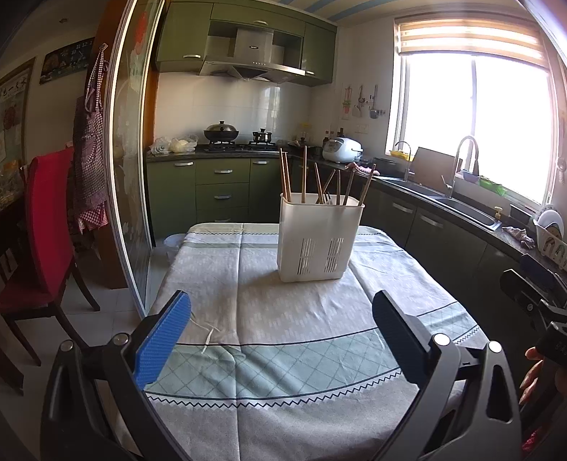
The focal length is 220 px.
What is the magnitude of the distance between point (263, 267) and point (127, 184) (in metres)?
1.01

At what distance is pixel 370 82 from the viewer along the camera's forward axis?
5.225 ft

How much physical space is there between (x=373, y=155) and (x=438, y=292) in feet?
5.36

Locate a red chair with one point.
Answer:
(45,226)

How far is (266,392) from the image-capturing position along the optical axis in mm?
208

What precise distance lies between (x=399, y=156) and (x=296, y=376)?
1761 mm

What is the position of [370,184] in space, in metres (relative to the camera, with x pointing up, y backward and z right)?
(0.262, -1.182, 0.498)

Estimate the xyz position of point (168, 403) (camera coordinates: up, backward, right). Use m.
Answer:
(-0.197, -0.168, -0.130)

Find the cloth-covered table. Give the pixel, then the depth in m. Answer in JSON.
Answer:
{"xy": [283, 356], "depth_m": 0.261}

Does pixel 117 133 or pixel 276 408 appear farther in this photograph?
pixel 117 133

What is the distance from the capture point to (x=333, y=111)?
80.64 inches

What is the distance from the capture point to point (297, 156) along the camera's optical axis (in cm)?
185.5

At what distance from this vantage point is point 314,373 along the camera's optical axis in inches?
9.41

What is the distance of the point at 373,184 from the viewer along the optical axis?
116.6 centimetres

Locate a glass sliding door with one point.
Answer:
[132,176]

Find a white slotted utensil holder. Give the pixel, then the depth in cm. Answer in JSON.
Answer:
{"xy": [319, 241], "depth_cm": 38.1}

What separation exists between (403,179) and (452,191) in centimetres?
42.1

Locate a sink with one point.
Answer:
(463, 208)

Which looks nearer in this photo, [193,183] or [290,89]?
[193,183]

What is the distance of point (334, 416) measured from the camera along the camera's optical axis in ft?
0.59

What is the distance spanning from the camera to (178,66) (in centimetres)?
143.1

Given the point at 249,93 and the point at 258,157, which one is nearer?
the point at 258,157
